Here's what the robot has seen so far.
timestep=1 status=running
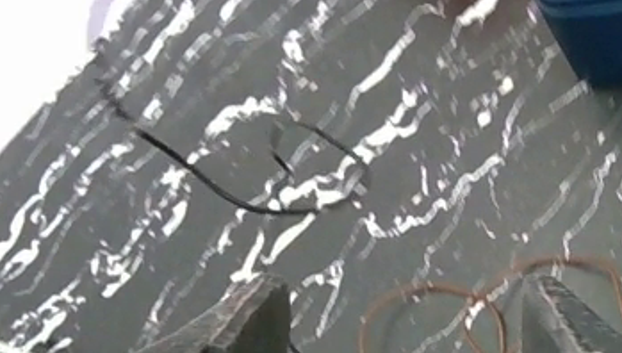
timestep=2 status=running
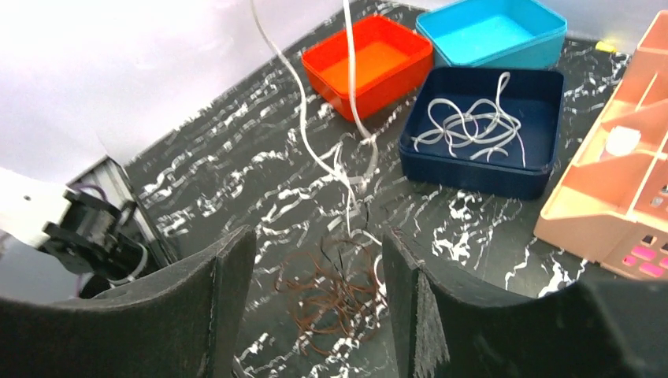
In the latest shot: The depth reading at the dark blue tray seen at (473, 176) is forty-three centimetres.
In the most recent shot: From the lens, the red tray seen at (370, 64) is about sixty-seven centimetres away.
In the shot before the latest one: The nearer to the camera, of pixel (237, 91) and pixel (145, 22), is pixel (237, 91).
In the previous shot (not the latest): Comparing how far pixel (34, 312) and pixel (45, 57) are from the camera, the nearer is pixel (34, 312).
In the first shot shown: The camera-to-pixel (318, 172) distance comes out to forty-five centimetres.
